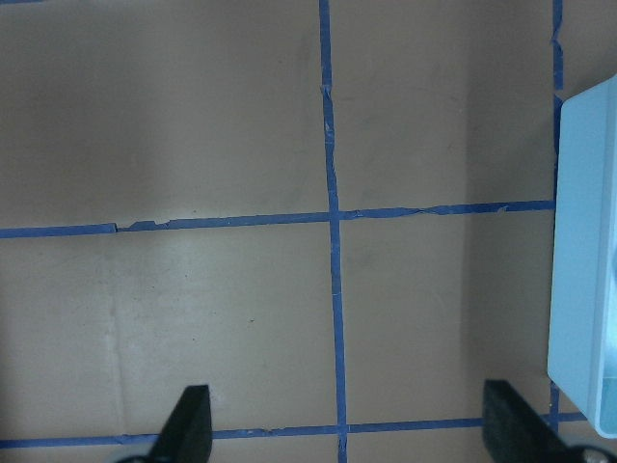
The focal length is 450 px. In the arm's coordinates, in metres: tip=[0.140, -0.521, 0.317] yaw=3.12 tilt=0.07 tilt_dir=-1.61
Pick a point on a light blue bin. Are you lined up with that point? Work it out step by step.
Light blue bin: pixel (583, 306)
Spot straight below the gripper: (322, 272)
Error right in the image ~ 0.239 m
Error up in the image ~ -0.029 m
Image right, in the arm's axes = (cos(yaw), sin(yaw)) = (cos(3.12), sin(3.12)) = (-1.000, 0.022)
Image up, in the arm's axes = (-sin(yaw), cos(yaw)) = (-0.022, -1.000)
Move = error right * image right + error up * image up = 0.239 * (-1.000, 0.022) + (-0.029) * (-0.022, -1.000) = (-0.238, 0.034) m
Target = tip + move = (0.140, -0.521) + (-0.238, 0.034) = (-0.098, -0.487) m
Distance to move = sqrt((-0.238)**2 + 0.034**2) = 0.240 m
Lined up (within 0.02 m)? 0.240 >= 0.02, so no
